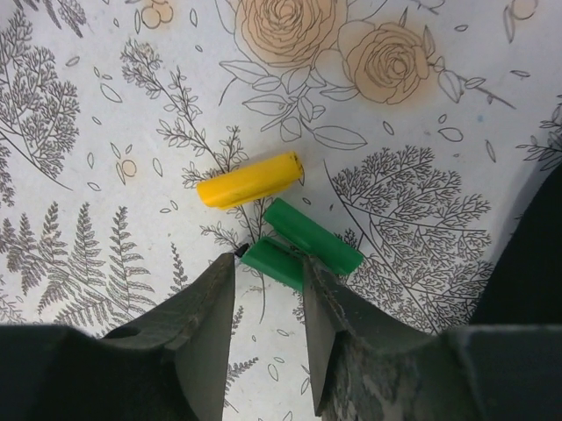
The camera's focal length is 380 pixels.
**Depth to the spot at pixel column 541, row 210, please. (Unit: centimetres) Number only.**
12.9

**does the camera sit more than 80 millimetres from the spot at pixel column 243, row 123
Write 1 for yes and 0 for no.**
1

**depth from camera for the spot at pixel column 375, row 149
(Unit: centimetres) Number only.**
14.6

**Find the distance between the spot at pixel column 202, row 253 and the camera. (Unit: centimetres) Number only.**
17.3

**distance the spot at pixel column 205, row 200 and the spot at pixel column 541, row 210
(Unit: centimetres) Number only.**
12.0

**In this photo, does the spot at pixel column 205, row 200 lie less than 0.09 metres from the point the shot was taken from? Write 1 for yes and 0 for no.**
0

